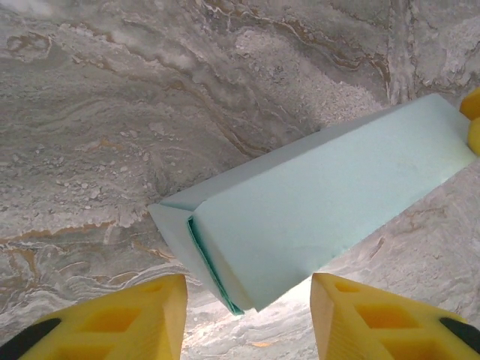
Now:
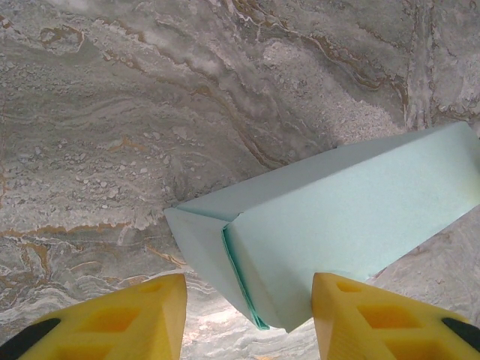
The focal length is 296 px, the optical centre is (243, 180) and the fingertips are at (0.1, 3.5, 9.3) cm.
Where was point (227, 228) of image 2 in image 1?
[193, 218]
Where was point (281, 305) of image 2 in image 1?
[250, 286]
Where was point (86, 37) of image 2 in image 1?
[54, 42]
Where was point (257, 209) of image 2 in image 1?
[222, 195]
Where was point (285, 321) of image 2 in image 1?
[256, 301]
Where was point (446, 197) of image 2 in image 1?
[425, 165]
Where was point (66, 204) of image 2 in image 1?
[49, 208]
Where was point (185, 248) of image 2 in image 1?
[170, 242]
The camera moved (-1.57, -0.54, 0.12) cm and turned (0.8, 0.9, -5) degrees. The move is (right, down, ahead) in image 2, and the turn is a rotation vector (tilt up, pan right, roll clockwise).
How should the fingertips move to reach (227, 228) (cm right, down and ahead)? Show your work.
Same point in image 1: (193, 218)
Lens distortion: small
Corrected for the turn = (193, 218) rotated by (-0.8, -0.9, 5) degrees = (185, 218)
Disparity in x = 185 - 227 = -42 px
Pixels from centre = 185 - 243 = -58 px
Depth = (focal length * move right - pixels from centre * move ahead) / disparity = (296 * (-1.57) - (-58) * 0.12) / (-42) = (-464.72 - (-6.96)) / (-42) = -457.76 / (-42) = 10.9 cm
Right of the camera = (x - centre x) * depth / focal length = (227 - 243) * 10.9 / 296 = -0.6 cm
Down from the camera = (y - centre y) * depth / focal length = (228 - 180) * 10.9 / 296 = 1.8 cm
Offset = (right, down, depth) - fingertips = (-0.6, 1.8, 10.9) - (0.1, 3.5, 9.3) = (-0.7, -1.7, 1.6) cm
Is that point where the fingertips would close? no
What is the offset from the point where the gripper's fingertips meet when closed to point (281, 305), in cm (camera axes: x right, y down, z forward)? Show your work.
Same point in image 1: (250, 286)
Lens distortion: small
Corrected for the turn = (250, 286) rotated by (-0.8, -0.9, 5) degrees = (236, 291)
Disparity in x = 236 - 281 = -45 px
Pixels from centre = 236 - 243 = -7 px
Depth = (focal length * move right - pixels from centre * move ahead) / disparity = (296 * (-1.57) - (-7) * 0.12) / (-45) = (-464.72 - (-0.84)) / (-45) = -463.88 / (-45) = 10.3 cm
Right of the camera = (x - centre x) * depth / focal length = (281 - 243) * 10.3 / 296 = 1.3 cm
Down from the camera = (y - centre y) * depth / focal length = (305 - 180) * 10.3 / 296 = 4.3 cm
Offset = (right, down, depth) - fingertips = (1.3, 4.3, 10.3) - (0.1, 3.5, 9.3) = (1.2, 0.8, 1.0) cm
Is that point where the fingertips would close? maybe
